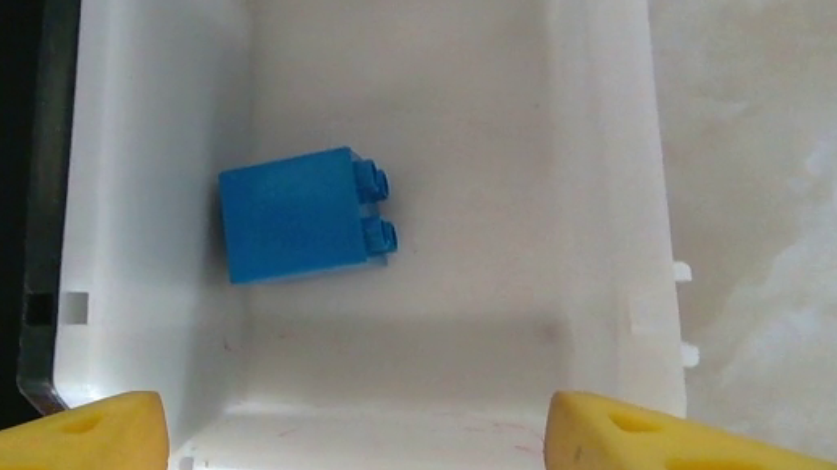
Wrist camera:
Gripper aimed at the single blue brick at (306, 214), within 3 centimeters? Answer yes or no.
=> yes
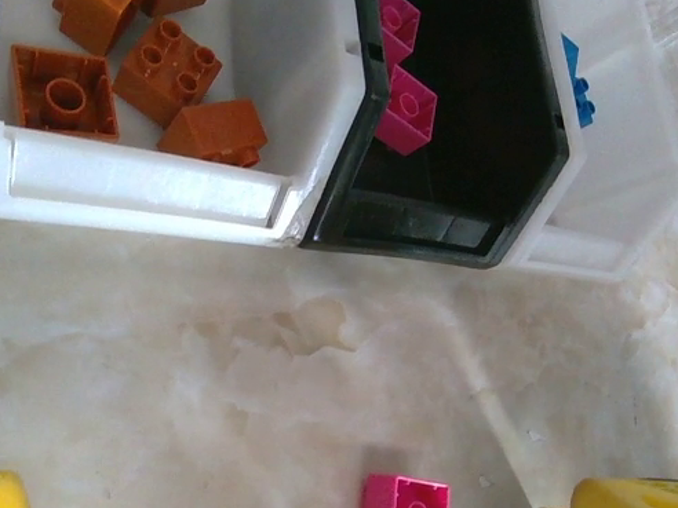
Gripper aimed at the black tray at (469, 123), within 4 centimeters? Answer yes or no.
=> no
